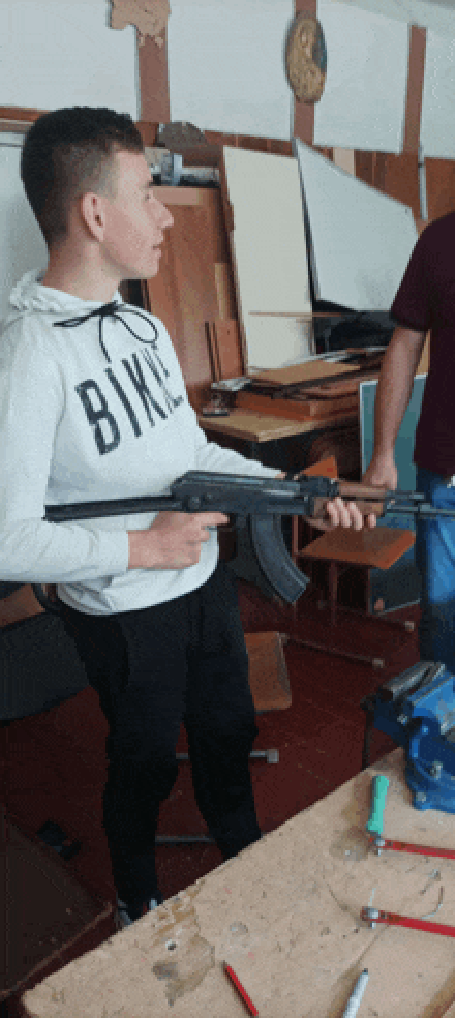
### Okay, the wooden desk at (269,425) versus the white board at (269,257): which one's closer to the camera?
wooden desk

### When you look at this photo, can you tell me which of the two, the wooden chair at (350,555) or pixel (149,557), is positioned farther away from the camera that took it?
wooden chair at (350,555)

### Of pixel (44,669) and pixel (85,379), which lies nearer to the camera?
pixel (85,379)

